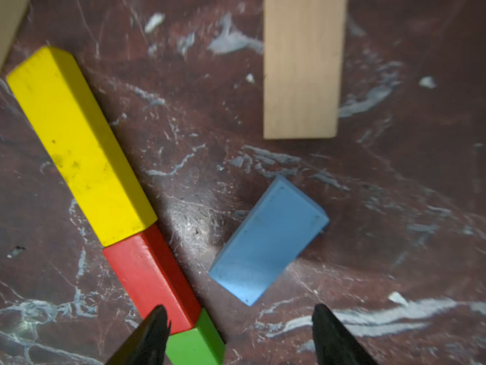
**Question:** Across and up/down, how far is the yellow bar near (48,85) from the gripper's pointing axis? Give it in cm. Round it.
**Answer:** left 9 and up 8

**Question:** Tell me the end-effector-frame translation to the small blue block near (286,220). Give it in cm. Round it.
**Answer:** right 2, up 3 and forward 2

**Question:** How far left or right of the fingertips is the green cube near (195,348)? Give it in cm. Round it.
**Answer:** left 3

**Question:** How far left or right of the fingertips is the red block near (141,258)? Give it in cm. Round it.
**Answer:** left 5

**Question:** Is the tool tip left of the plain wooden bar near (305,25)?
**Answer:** yes

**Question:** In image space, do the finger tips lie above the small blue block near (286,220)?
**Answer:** no

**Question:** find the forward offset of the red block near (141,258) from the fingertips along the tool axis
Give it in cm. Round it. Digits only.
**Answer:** 3

